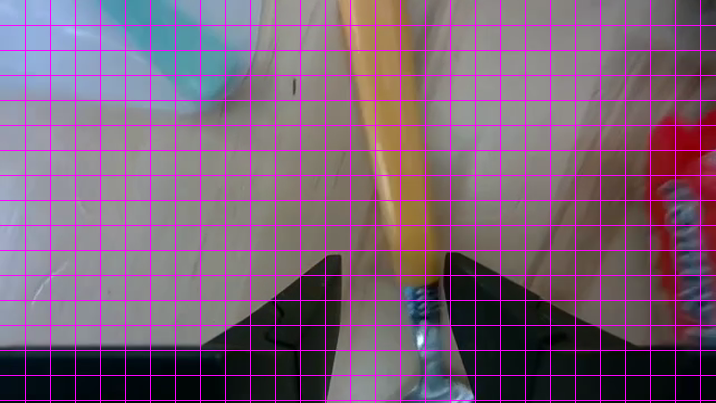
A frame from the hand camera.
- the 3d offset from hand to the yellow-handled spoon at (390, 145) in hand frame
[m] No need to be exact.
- left 0.00 m, then up 0.04 m, then forward 0.01 m
